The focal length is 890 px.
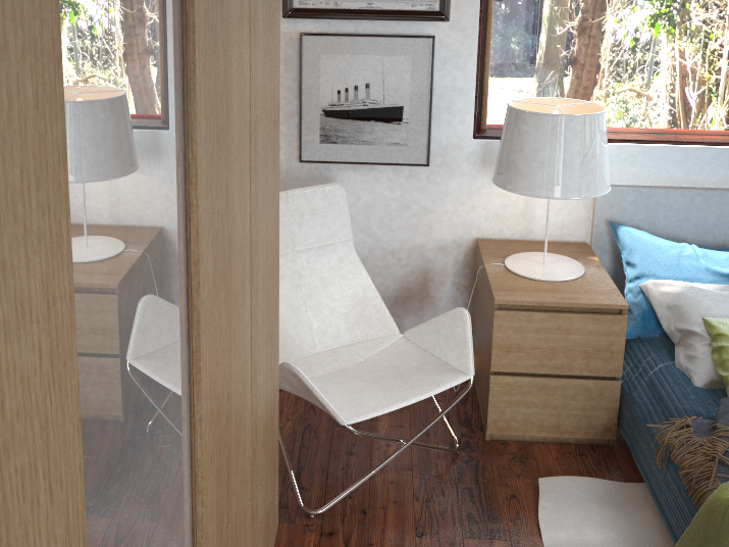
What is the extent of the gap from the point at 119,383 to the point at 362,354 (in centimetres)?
225

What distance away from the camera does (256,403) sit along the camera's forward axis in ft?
5.84

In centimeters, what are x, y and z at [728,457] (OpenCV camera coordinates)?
(97, 48, 251)

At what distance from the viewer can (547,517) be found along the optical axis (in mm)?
2745

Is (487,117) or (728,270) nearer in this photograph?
(728,270)

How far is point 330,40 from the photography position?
3.23m

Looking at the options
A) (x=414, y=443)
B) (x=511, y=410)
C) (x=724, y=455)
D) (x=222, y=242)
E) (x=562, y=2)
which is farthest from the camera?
(x=562, y=2)

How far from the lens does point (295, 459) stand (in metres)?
3.00

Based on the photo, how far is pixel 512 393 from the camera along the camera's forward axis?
3.06 meters

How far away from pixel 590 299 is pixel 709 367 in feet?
1.33

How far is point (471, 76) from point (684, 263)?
1013 mm

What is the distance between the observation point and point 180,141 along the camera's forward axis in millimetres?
1054

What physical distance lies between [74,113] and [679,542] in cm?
214

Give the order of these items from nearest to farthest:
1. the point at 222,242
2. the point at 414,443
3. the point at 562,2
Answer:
the point at 222,242
the point at 414,443
the point at 562,2

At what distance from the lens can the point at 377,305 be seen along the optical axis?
10.4 feet

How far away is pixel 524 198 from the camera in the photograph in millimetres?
3478

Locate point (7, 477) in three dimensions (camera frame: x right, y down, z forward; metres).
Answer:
(-0.22, 0.13, 0.57)

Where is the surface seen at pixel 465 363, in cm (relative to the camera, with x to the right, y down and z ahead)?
(32, 28, 289)

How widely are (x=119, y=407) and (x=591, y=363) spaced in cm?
237

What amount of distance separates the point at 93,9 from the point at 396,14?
262 centimetres

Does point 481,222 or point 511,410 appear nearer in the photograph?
point 511,410

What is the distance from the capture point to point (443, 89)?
3331mm

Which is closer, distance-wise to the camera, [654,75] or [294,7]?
[294,7]
